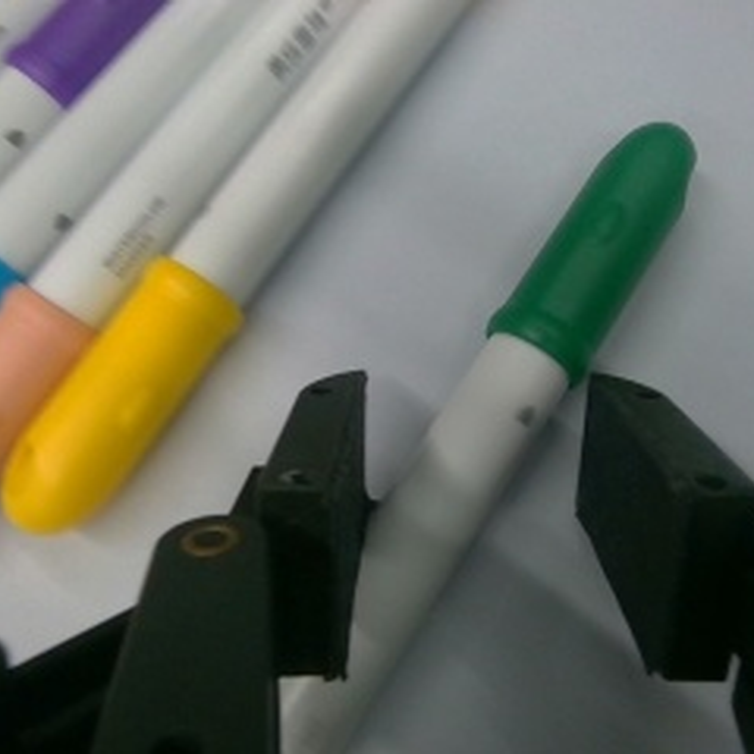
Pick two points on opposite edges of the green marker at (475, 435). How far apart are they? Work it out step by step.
Real size ≈ 1.4 cm
Edge pixels: (442, 415), (517, 460)
Size in the image = sqrt((517 - 442)^2 + (460 - 415)^2) = 87 px
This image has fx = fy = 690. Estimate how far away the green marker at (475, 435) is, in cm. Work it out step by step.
Distance from the camera = focal length * real size / size in the image = 690 * 1.4 / 87 = 11.1 cm
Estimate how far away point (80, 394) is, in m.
0.107
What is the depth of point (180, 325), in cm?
11.1
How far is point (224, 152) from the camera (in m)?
0.122
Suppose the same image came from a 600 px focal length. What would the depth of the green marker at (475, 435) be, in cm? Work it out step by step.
Distance from the camera = focal length * real size / size in the image = 600 * 1.4 / 87 = 9.7 cm
